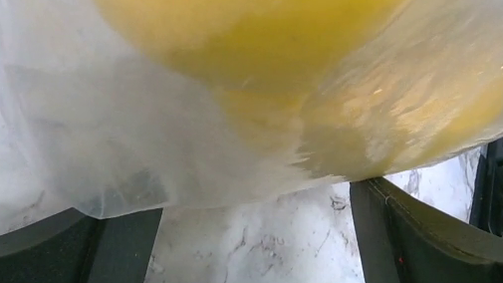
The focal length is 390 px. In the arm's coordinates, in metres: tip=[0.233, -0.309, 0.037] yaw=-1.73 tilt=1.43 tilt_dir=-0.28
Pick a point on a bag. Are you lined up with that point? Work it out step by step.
Bag: pixel (226, 43)
Where the gripper would land if lowered straight down: (209, 198)
Offset right in the image ≈ -0.060 m, ignoring height (the point only appears right of the landing spot because of the viewpoint)
Offset up in the image ≈ -0.014 m, ignoring height (the point only appears above the landing spot because of the viewpoint)
Image right, in the arm's axes = (cos(yaw), sin(yaw)) = (cos(-1.73), sin(-1.73)) = (-0.159, -0.987)
Image up, in the arm's axes = (-sin(yaw), cos(yaw)) = (0.987, -0.159)
Move = offset right * image right + offset up * image up = -0.060 * (-0.159, -0.987) + (-0.014) * (0.987, -0.159) = (-0.004, 0.061) m
Goal = tip + move = (0.233, -0.309) + (-0.004, 0.061) = (0.229, -0.248) m
Length of the move = sqrt((-0.004)^2 + 0.061^2) = 0.061 m
Lined up (within 0.02 m)? 0.061 >= 0.02, so no
